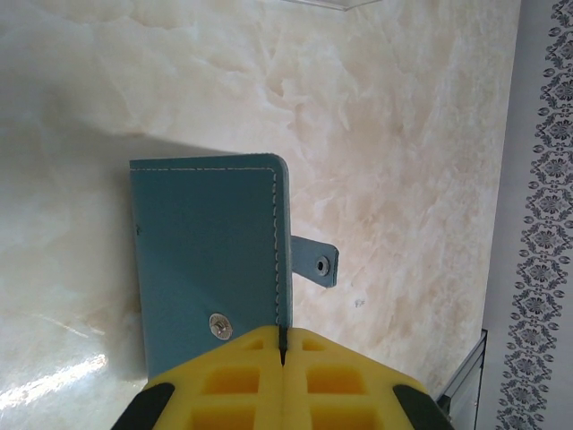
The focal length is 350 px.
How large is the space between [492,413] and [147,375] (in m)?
0.769

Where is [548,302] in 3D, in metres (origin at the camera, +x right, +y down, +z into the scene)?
(0.455, 0.143, 0.592)

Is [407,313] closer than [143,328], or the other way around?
[143,328]

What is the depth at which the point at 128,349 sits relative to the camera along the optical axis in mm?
152

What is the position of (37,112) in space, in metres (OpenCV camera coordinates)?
(-0.082, -0.036, 0.117)

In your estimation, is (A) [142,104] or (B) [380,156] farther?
(B) [380,156]

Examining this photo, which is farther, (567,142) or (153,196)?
(567,142)

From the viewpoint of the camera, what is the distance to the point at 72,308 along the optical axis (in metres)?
0.134

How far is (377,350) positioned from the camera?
0.334 metres

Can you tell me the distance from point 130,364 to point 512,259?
664 millimetres

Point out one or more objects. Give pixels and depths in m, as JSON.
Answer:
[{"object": "metal snap", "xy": [216, 327], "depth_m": 0.117}, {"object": "card holder", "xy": [207, 260], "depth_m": 0.113}]

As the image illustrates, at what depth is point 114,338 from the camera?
0.147 m

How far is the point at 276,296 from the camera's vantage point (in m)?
0.095

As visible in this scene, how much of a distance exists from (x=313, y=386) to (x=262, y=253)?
37 millimetres

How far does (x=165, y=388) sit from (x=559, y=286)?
712mm

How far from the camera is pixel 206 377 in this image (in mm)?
67

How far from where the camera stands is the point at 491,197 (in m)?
0.569

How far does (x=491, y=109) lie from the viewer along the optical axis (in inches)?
19.81
